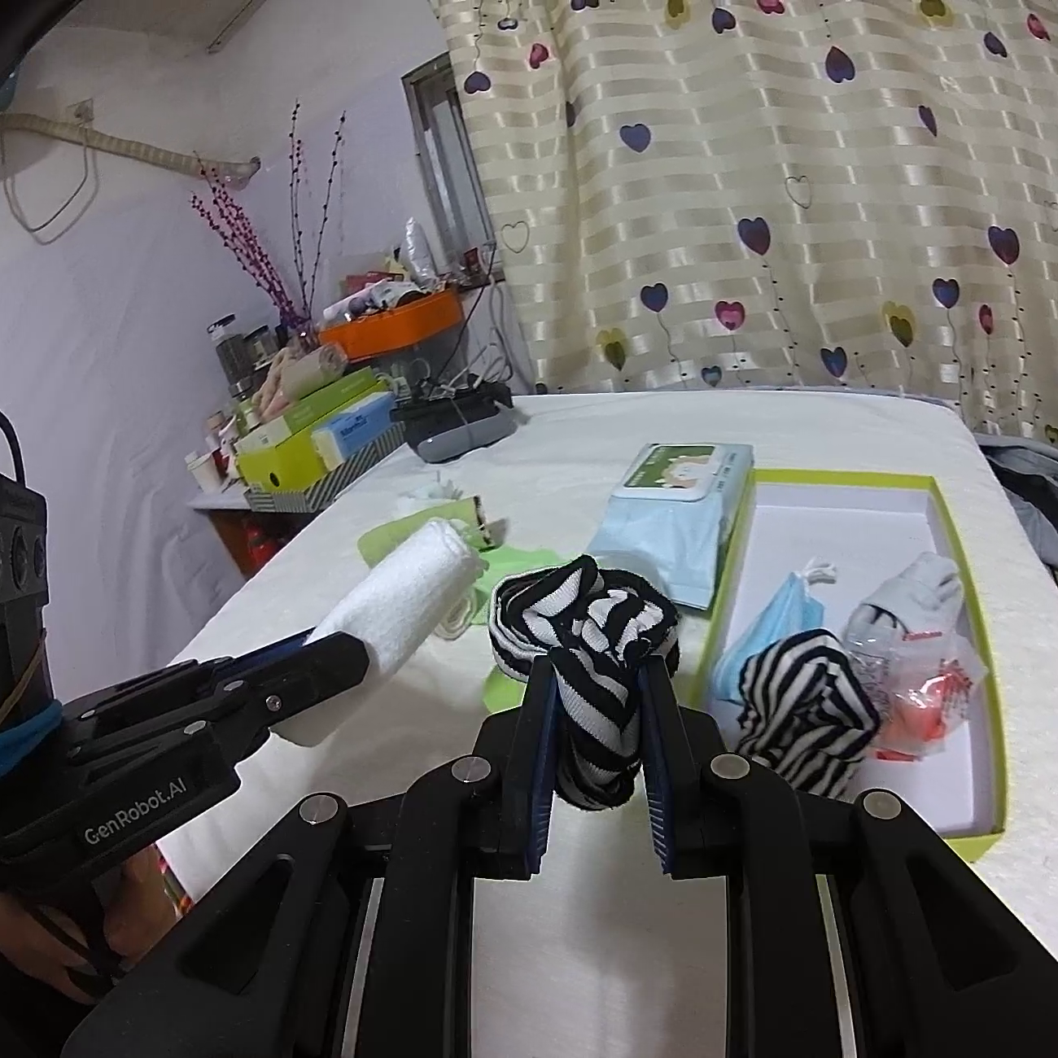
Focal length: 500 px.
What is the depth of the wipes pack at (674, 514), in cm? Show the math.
True span ~ 7.8 cm
Edges: (610, 496), (730, 531)
Span in pixels = sqrt((730 - 610)**2 + (531 - 496)**2) = 125 px
Distance from the camera = focal length * true span / span in pixels = 500 * 7.8 / 125 = 31.2 cm
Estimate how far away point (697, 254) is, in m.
0.675
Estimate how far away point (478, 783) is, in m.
0.075
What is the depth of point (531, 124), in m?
0.565
